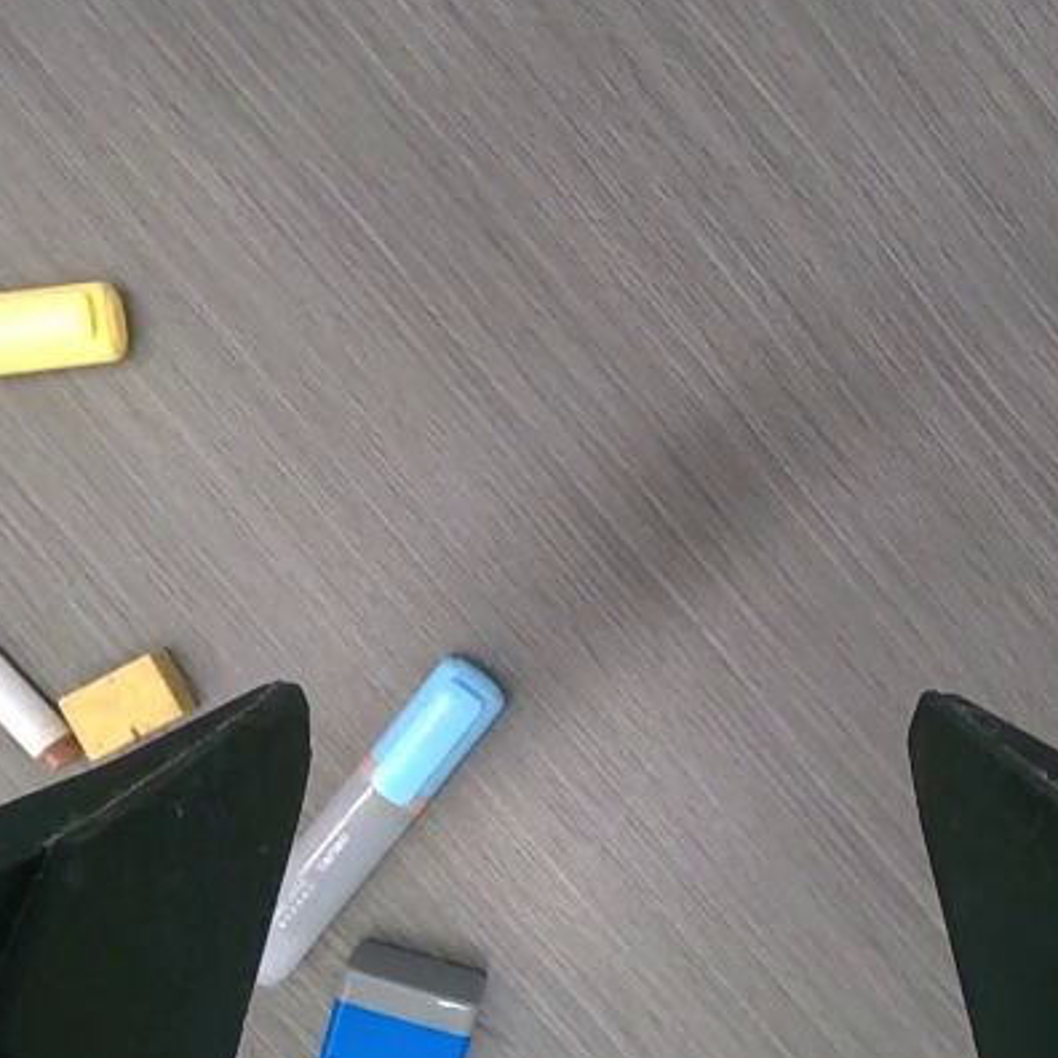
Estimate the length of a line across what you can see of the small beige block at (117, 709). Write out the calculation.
True size ≈ 3.5 cm
Edges: (75, 732), (181, 677)
Size in the image = √((181 - 75)² + (732 - 677)²) = 119 px
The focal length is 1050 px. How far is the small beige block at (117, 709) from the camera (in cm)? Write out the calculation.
Depth = focal length · true size / size in the image = 1050 · 3.5 / 119 = 30.9 cm
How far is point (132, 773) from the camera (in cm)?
10.4
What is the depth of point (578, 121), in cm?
31.6
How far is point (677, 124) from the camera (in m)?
0.317
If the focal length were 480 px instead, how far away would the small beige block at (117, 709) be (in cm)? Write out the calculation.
Depth = focal length · true size / size in the image = 480 · 3.5 / 119 = 14.1 cm
